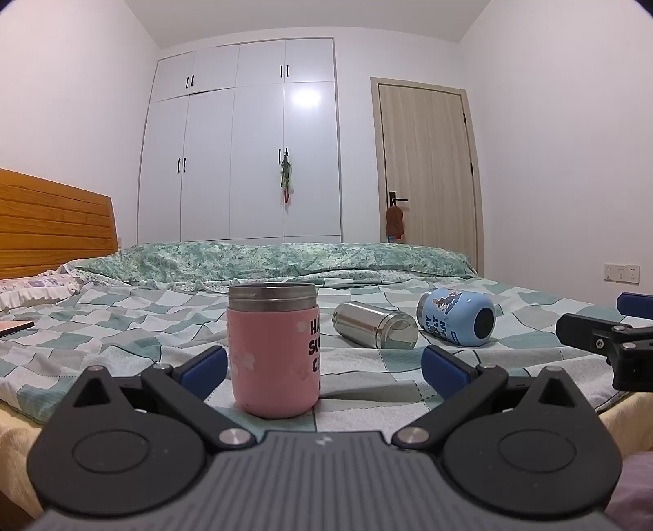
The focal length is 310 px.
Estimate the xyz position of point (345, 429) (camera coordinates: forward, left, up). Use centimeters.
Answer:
(21.3, -1.6, -12.1)

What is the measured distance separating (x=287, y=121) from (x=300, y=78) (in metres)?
0.444

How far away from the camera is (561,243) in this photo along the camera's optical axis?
146.3 centimetres

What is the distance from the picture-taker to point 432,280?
107.1 cm

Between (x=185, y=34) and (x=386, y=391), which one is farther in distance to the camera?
(x=185, y=34)

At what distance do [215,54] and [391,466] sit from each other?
3.101 m

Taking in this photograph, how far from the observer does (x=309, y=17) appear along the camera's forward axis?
204.1 centimetres

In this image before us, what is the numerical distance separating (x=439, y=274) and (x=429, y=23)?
8.480 feet

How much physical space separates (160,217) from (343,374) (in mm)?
2422

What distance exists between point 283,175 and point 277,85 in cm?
84.1

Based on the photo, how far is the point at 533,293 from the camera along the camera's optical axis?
2.051 ft

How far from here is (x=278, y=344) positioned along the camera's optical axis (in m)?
0.229

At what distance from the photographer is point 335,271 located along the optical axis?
42.87 inches

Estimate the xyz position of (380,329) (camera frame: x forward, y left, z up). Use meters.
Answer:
(0.387, -0.072, -0.074)

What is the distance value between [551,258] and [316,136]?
1945 millimetres

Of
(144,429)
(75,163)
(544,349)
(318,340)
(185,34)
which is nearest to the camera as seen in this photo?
(144,429)

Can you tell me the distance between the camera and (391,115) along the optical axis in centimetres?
226.7

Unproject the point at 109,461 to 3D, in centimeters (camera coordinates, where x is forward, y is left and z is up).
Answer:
(4.2, 4.4, -3.9)

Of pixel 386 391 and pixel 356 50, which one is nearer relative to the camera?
pixel 386 391

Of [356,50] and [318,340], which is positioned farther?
[356,50]

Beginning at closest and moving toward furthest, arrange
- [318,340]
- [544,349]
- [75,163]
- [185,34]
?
[318,340], [544,349], [75,163], [185,34]

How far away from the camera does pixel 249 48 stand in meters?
2.161

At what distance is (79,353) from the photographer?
29.9 centimetres
